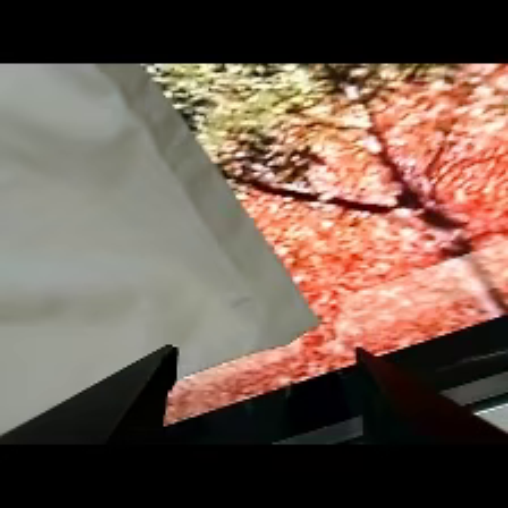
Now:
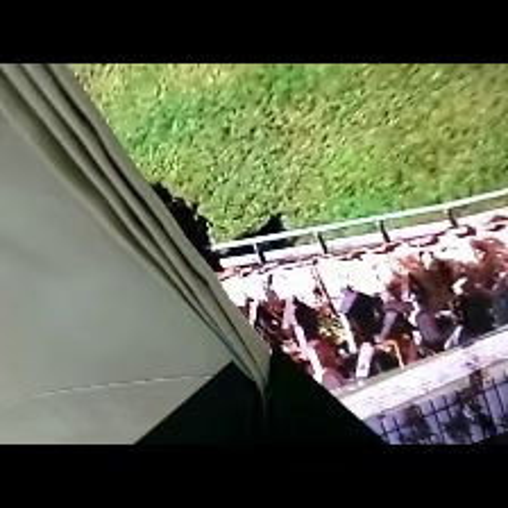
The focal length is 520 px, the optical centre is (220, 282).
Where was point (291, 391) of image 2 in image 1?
on the gripper
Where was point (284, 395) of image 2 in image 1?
on the gripper
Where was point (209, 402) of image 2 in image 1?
on the gripper
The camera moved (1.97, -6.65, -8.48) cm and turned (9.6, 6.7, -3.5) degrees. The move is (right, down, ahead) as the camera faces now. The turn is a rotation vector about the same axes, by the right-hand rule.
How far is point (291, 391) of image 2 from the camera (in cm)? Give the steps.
Match in image 1: it moves with the camera, so can't triangulate
Depth by eye ~ 12.9 cm
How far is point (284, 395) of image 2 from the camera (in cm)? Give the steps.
Match in image 1: it moves with the camera, so can't triangulate
Depth by eye ~ 12.8 cm
